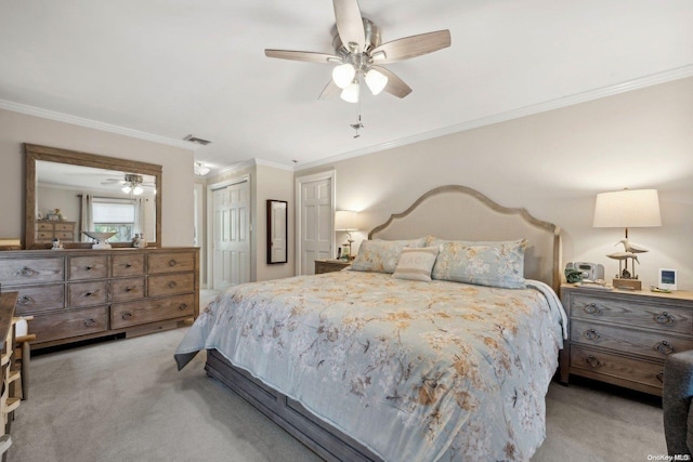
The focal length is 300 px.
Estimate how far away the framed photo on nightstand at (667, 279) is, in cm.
215.8
